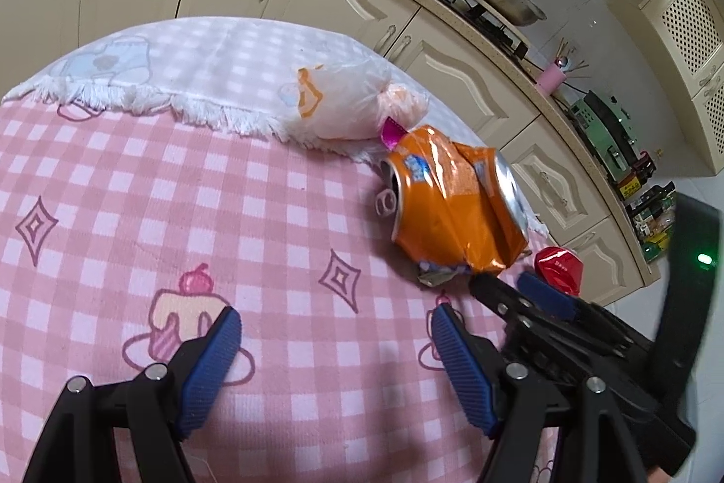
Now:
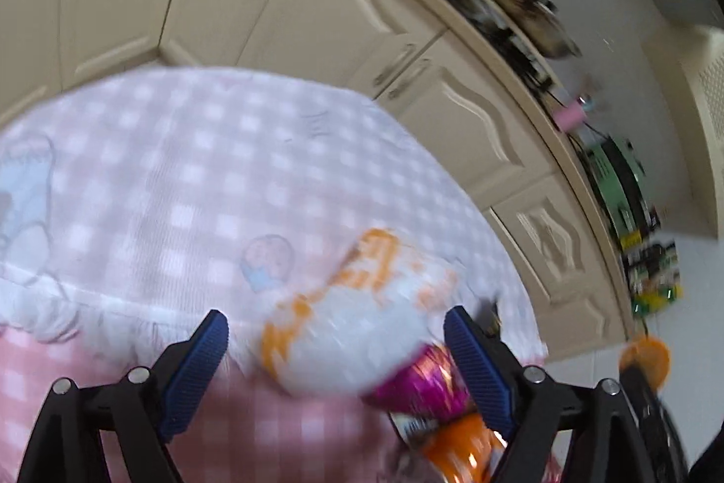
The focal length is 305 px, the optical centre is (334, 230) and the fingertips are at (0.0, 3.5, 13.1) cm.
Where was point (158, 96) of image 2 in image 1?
[215, 25]
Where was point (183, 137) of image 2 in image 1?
[235, 41]
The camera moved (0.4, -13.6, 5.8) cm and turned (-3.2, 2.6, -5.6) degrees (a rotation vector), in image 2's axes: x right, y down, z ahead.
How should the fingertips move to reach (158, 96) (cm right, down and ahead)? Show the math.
Match in image 1: (215, 25)
Lens distortion: too large to triangulate
Depth by eye ≈ 15.0 cm
Right of the camera ≈ -10.7 cm
Down from the camera ≈ -8.1 cm
Offset = (right, down, depth) - fingertips = (-10.7, -8.1, 15.0) - (0.0, 3.5, 13.1) = (-10.7, -11.6, 1.9) cm
Would closing now pinch that exact spot? no
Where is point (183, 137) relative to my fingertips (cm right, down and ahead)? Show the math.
Match in image 1: (235, 41)
Lens distortion: too large to triangulate
Depth by eye ≈ 15.0 cm
Right of the camera ≈ -8.5 cm
Down from the camera ≈ -5.2 cm
Offset = (right, down, depth) - fingertips = (-8.5, -5.2, 15.0) - (0.0, 3.5, 13.1) = (-8.5, -8.7, 1.9) cm
Would closing now pinch that exact spot? no
